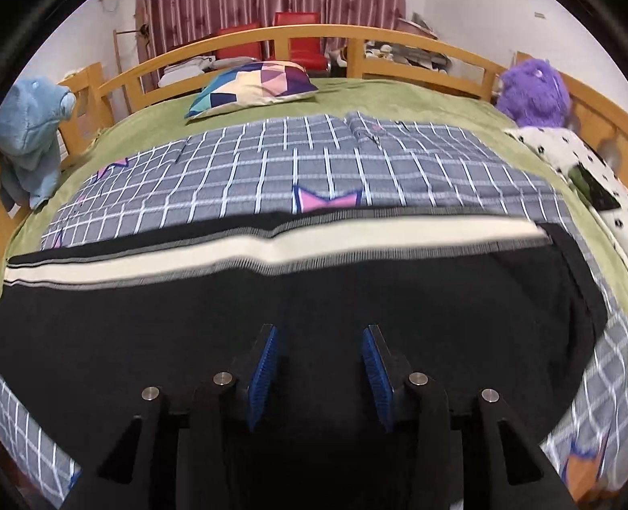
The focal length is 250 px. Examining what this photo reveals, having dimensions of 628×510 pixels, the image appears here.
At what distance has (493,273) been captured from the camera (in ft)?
0.57

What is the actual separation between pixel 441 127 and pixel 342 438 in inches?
23.62

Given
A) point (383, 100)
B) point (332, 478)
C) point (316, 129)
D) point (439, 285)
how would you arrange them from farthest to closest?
point (383, 100) → point (316, 129) → point (439, 285) → point (332, 478)

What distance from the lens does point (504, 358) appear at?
12.9cm

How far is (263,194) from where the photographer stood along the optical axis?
0.935ft

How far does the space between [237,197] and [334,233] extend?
141mm

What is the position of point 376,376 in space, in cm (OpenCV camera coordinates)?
(2.5, 4.8, 8.8)

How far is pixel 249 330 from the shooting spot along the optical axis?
0.17 metres

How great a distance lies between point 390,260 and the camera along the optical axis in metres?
0.19

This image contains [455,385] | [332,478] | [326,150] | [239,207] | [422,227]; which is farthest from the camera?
[326,150]

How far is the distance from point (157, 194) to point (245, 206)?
15.3 centimetres

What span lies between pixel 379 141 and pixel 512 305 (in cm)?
33.4

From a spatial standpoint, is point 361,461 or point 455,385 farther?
point 455,385

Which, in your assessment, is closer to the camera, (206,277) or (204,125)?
(206,277)

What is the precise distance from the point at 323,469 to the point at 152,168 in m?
0.50

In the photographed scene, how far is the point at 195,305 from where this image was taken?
0.579 feet

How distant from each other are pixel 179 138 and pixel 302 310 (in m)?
0.55

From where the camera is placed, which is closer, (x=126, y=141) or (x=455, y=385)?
(x=455, y=385)

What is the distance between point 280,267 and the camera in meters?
0.20

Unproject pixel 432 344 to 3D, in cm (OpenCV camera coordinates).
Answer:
(8.2, 6.1, 15.0)

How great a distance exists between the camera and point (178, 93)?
756 millimetres

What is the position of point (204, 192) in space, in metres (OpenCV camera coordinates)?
(-0.141, -0.082, 0.293)

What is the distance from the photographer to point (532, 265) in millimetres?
158
